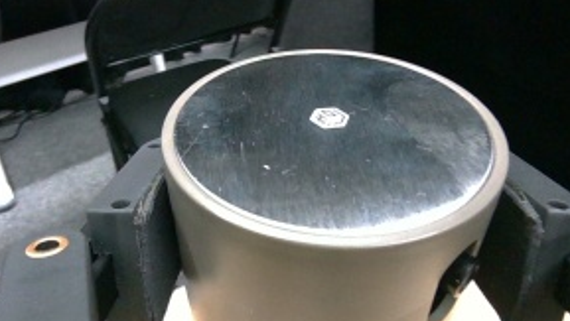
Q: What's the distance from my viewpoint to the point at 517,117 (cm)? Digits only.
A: 102.1
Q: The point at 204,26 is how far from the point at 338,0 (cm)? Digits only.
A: 43.8
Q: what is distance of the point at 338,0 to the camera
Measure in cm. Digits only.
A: 116.8
